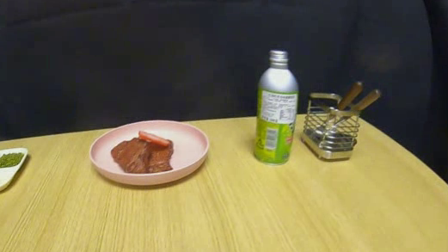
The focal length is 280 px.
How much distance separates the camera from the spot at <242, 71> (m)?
0.728 m.
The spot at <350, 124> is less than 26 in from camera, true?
yes
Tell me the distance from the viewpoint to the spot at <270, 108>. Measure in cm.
The camera is 44.5 cm from the spot at <270, 108>.
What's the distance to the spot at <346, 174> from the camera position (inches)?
Around 18.2 in.
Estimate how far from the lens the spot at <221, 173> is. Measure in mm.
454 mm.
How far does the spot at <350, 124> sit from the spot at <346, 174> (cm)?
About 10.2 cm.
